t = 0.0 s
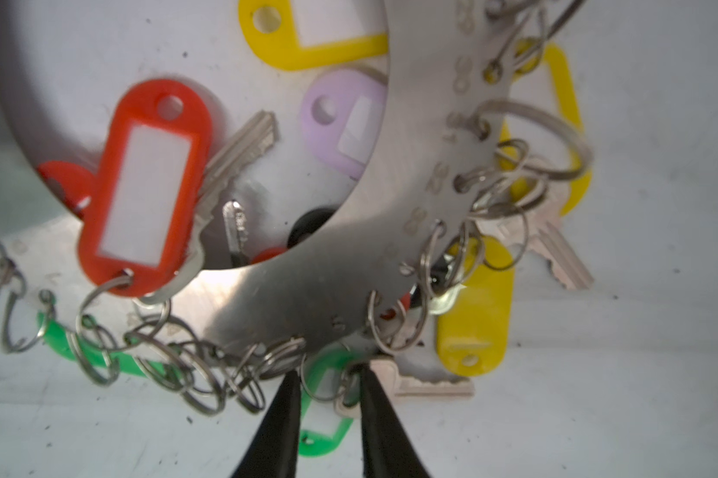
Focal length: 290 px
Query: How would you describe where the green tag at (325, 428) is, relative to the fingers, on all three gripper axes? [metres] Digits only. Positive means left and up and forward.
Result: +0.000, -0.028, +0.004
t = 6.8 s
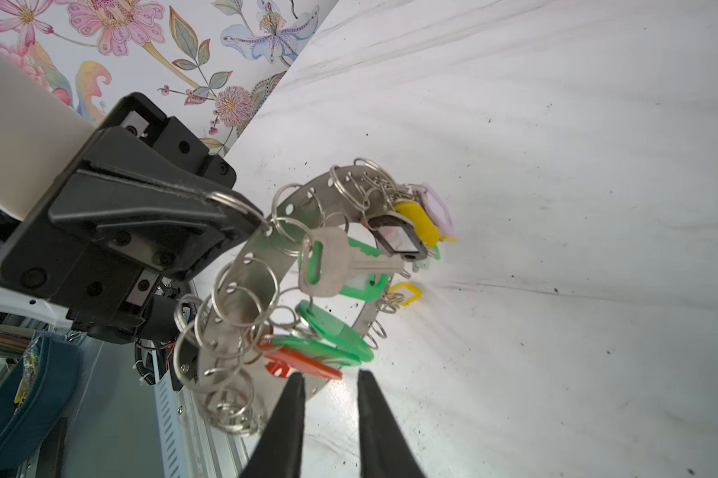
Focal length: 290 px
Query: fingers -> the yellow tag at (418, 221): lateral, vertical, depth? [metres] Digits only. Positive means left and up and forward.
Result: -0.044, +0.027, +0.061
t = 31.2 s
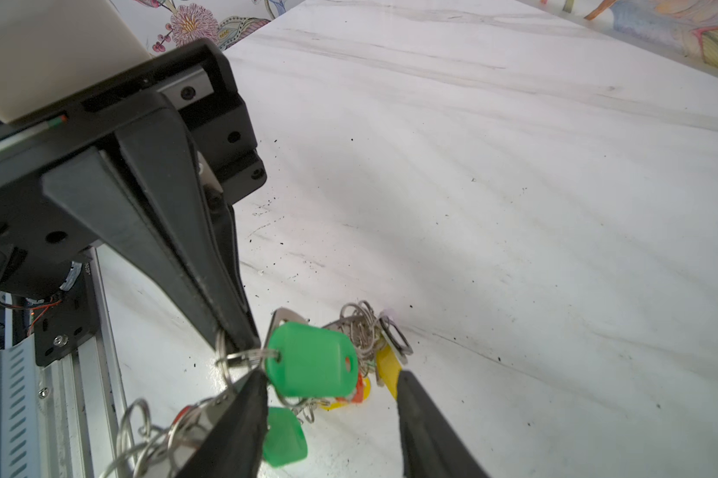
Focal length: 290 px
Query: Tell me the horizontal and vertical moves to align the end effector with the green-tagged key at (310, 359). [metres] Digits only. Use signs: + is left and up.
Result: +0.005, +0.010
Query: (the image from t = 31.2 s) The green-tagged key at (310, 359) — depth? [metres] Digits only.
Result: 0.092
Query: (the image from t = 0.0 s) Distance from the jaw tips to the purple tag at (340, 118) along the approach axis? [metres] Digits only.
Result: 0.019
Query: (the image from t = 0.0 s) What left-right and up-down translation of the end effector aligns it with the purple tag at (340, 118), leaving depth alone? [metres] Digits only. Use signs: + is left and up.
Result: -0.005, +0.076
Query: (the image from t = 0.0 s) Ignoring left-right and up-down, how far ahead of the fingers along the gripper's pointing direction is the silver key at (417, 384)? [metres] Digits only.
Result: 0.008
